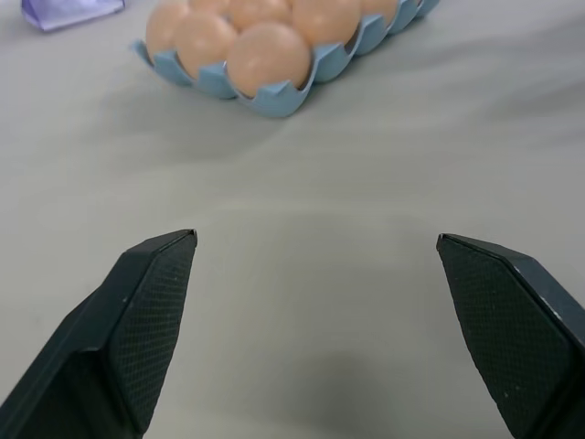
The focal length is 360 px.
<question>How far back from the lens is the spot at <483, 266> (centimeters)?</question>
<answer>8.1cm</answer>
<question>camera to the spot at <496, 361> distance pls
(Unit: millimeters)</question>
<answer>74mm</answer>
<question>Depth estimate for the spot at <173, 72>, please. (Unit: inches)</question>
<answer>9.3in</answer>
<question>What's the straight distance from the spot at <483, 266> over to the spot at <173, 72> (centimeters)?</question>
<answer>22.4cm</answer>
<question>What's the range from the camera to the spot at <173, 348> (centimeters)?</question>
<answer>8.4cm</answer>
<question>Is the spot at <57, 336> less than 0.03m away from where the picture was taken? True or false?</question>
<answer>false</answer>
